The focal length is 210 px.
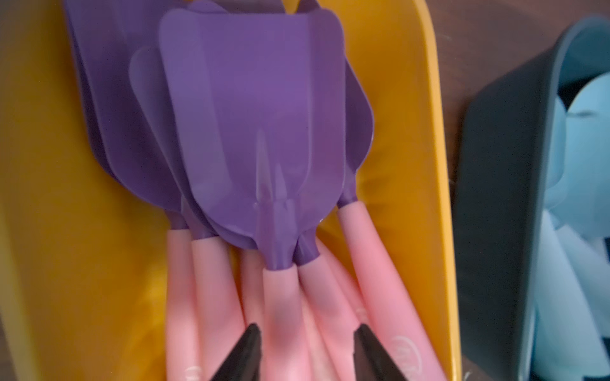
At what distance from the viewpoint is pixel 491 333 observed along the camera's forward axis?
14.3cm

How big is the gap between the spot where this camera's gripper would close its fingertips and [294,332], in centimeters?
1.0

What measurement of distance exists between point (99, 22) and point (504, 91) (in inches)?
9.32

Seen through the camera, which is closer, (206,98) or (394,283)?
(206,98)

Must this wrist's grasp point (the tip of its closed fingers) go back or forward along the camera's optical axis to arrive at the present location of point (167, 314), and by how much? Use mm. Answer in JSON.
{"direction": "forward", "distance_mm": 19}

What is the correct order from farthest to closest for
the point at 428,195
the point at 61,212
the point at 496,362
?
the point at 496,362 > the point at 428,195 > the point at 61,212

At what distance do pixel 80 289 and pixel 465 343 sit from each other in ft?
0.79

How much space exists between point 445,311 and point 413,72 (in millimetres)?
113

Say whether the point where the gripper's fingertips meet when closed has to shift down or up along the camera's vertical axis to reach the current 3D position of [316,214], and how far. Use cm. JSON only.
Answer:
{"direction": "up", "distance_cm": 4.3}

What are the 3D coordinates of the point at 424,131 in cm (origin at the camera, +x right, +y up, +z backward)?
(5.9, 3.1, -10.5)

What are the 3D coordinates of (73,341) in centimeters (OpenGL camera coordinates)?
(-8.3, -4.8, -7.6)

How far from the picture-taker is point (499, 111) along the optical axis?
0.15 metres

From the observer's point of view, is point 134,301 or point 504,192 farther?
point 504,192

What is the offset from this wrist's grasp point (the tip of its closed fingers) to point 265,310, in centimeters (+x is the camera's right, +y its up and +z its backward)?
(-1.9, 0.1, -0.5)

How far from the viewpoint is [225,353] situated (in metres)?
0.10

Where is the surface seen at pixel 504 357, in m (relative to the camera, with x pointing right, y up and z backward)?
(0.127, -0.095, -0.135)

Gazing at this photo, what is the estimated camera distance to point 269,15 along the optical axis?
0.09 m

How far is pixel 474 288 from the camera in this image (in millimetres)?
158

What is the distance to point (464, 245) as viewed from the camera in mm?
172

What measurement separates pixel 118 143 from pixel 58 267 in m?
0.05

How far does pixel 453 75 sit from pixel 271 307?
0.758ft

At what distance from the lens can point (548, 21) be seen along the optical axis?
0.22m

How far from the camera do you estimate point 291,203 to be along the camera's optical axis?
10.5 cm

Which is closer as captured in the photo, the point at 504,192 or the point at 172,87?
the point at 172,87

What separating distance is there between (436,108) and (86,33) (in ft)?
0.49

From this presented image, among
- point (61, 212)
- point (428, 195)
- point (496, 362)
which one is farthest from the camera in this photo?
point (496, 362)

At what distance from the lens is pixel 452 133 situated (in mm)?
192
